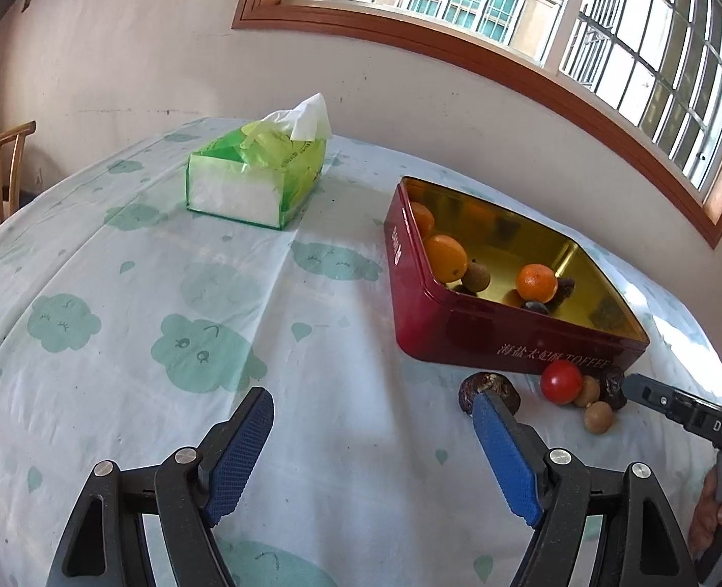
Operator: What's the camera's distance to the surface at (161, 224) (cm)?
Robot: Roughly 21.5 cm from the viewpoint.
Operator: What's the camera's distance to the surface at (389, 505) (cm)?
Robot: Roughly 11.0 cm from the viewpoint.
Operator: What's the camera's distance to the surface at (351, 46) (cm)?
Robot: Roughly 52.7 cm from the viewpoint.
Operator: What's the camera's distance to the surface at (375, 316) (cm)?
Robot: Roughly 19.8 cm from the viewpoint.
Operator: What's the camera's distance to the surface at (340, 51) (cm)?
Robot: Roughly 53.9 cm from the viewpoint.
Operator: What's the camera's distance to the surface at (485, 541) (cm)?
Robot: Roughly 10.1 cm from the viewpoint.
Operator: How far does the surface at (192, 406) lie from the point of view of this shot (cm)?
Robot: Around 12.2 cm.
